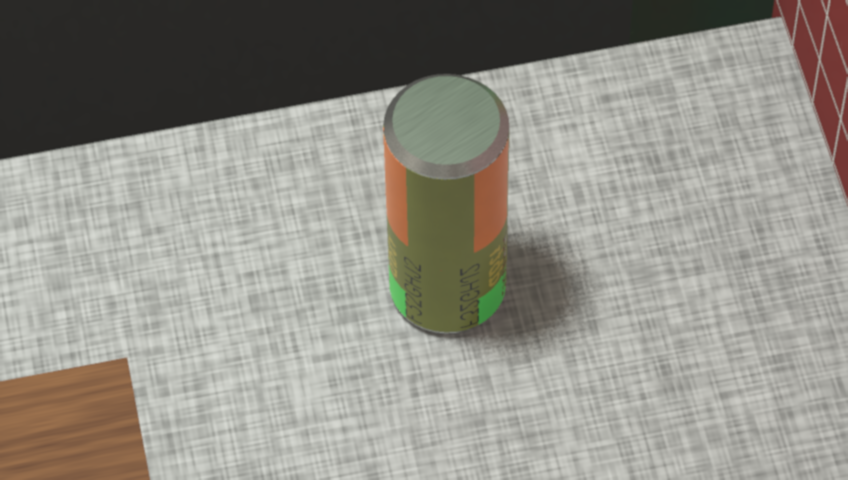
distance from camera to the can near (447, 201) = 128 cm
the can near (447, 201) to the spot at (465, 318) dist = 10 cm
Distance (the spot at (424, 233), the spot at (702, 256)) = 16 cm
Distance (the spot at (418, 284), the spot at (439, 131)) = 10 cm
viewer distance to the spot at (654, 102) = 144 cm
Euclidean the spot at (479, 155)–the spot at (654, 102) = 20 cm
